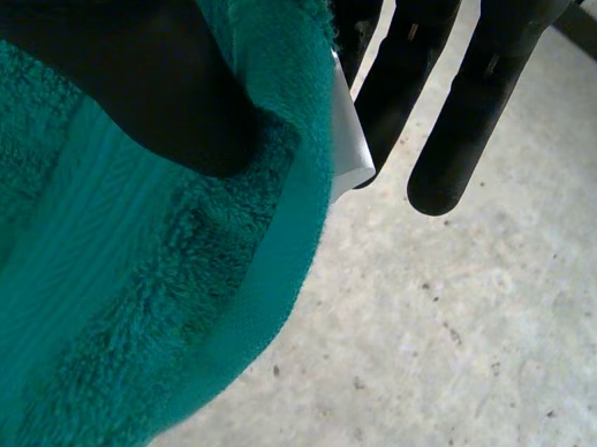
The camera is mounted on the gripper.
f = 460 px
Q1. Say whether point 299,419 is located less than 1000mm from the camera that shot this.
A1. Yes

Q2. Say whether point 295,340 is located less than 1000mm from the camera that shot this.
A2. Yes

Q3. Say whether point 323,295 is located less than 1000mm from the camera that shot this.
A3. Yes

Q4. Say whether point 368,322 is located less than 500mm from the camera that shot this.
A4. No

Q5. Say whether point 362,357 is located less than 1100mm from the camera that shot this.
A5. Yes

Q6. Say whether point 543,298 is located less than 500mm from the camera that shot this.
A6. No

